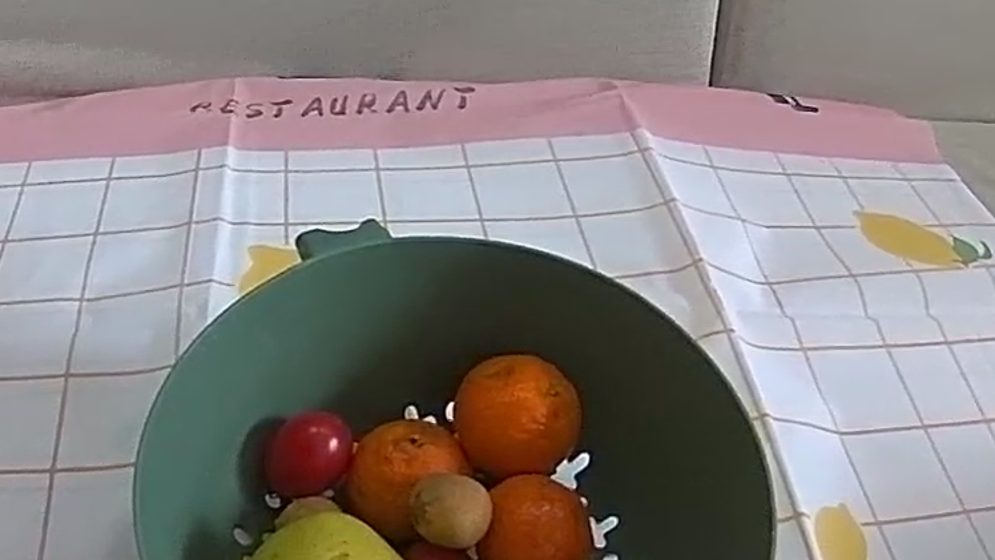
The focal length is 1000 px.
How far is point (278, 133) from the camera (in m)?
0.554
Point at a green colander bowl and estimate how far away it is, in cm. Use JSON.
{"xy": [375, 325], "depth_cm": 37.0}
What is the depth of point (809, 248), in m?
0.495
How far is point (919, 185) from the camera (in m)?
0.543
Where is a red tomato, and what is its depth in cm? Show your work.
Pixel: (309, 451)
Edges: (265, 455), (351, 455)
Size in the image = 351 − 265 = 86 px
Physical size ≈ 3.2 cm
Depth = focal length × physical size ÷ size in the image = 1000 × 3.2 ÷ 86 = 37.2 cm
